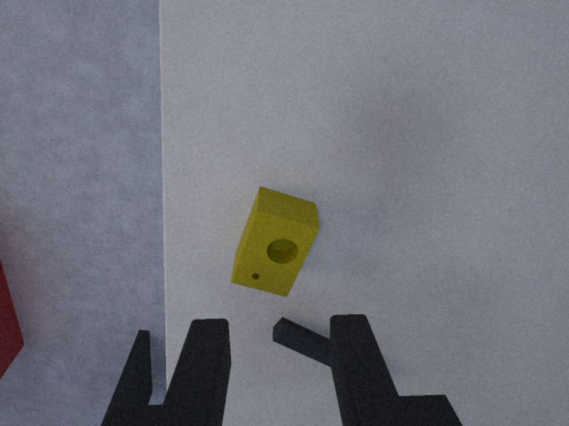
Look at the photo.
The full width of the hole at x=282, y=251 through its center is 22 millimeters.
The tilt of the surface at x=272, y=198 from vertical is 0 deg.
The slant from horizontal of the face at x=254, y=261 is 0 deg.
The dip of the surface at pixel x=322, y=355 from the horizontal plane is 1 deg.
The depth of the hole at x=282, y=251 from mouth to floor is 16 millimeters.
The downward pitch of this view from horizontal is 59 deg.
